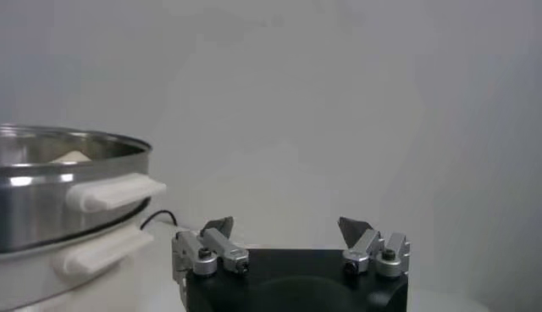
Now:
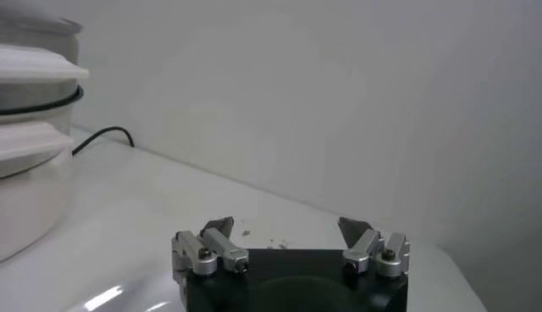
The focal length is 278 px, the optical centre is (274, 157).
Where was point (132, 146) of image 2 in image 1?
[175, 224]
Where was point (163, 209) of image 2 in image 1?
hidden
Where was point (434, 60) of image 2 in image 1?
[429, 130]
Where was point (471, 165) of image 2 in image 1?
[484, 216]
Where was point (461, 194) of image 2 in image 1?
[482, 244]
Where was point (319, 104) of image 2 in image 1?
[337, 175]
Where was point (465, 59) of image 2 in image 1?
[456, 127]
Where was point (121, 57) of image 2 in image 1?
[165, 151]
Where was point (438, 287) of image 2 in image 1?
out of view
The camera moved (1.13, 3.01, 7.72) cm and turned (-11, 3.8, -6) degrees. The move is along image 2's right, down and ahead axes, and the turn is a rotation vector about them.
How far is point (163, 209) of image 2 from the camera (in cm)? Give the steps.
In image 1: hidden, so can't triangulate
Estimated depth ≈ 40.4 cm
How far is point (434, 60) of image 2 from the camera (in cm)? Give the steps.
In image 1: (429, 130)
Lens distortion: small
Without the rotation = (429, 130) rotated by (11, -3.8, 6) degrees = (415, 92)
Parallax in y = 92 - 60 = 32 px
Pixels from centre = 92 - 157 = -65 px
Depth = (focal length * move down - pixels from centre * move ahead) / parallax = (278 * 3.01 - (-65) * 7.72) / 32 = (836.78 - (-501.8)) / 32 = 1338.58 / 32 = 41.8 cm
